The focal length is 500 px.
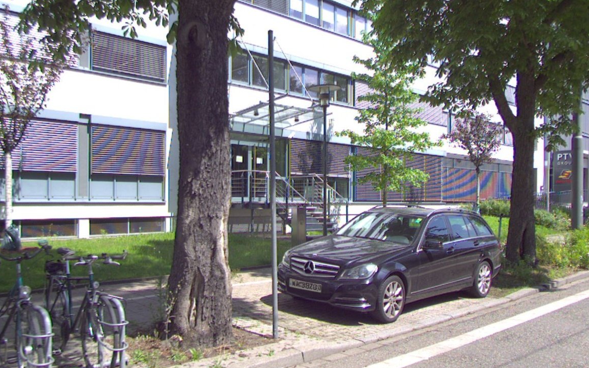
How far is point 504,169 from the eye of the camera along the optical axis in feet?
128

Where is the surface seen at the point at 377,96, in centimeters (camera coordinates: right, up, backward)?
(328, 335, -2064)

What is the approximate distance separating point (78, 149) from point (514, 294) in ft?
44.7

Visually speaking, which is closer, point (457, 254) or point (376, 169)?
point (457, 254)

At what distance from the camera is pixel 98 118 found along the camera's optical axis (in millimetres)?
16694

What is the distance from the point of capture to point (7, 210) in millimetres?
11894

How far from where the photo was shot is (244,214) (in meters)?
19.1

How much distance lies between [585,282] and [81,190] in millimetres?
14256

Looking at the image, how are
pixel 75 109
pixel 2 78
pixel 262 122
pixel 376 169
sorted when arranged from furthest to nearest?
pixel 376 169
pixel 262 122
pixel 75 109
pixel 2 78

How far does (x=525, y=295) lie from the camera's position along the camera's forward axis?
8789 millimetres

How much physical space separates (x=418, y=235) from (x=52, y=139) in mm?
12677

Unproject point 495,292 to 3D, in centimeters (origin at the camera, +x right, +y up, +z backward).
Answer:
(348, -182, -907)

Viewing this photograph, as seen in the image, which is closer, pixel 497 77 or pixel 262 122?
pixel 497 77

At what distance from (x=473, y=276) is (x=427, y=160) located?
67.2 feet

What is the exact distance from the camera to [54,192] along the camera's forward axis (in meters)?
15.8

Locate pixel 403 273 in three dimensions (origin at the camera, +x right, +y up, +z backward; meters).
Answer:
(1.48, -1.18, -7.01)

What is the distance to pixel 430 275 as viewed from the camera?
24.3ft

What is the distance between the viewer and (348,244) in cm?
709

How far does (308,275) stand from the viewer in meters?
6.85

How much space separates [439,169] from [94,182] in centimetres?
1948

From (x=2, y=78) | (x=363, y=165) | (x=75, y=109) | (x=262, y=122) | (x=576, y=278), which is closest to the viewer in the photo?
(x=576, y=278)

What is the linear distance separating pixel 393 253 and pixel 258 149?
17.7 m

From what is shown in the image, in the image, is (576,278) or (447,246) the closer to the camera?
(447,246)
